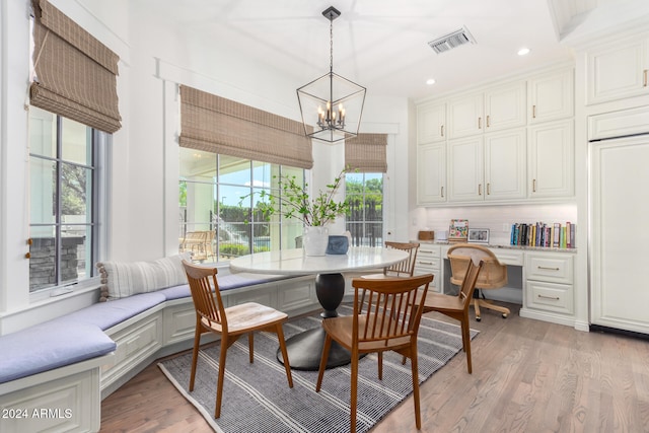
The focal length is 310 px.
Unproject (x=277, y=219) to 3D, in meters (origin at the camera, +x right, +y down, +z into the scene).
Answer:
(-0.61, 0.04, 3.96)

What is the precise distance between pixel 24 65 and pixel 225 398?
88.4 inches

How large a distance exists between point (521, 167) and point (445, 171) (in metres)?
0.93

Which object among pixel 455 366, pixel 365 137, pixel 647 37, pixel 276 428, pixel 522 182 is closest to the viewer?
pixel 276 428

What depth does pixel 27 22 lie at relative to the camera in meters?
1.75

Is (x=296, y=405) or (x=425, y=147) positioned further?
(x=425, y=147)

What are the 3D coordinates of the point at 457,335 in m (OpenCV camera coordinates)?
(1.26, 1.12, 2.89)

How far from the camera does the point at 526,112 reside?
3750 mm

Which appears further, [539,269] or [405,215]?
[405,215]

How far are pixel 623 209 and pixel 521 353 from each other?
169cm

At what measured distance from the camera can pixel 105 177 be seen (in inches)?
95.0

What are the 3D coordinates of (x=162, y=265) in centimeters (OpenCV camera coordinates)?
(-138, 42, 261)

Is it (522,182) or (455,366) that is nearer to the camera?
(455,366)

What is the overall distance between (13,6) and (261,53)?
2136 millimetres

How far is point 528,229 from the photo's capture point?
3771 mm

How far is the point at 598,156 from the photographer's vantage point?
2973 mm

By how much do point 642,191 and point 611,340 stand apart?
4.54ft

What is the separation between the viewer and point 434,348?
260 centimetres

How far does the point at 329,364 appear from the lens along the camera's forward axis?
87.7 inches

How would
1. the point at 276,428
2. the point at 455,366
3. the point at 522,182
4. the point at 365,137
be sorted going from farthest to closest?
the point at 365,137 > the point at 522,182 > the point at 455,366 > the point at 276,428

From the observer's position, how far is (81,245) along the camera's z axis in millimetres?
2246

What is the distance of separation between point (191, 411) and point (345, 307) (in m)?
2.24

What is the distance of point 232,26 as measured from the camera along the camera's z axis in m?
2.94
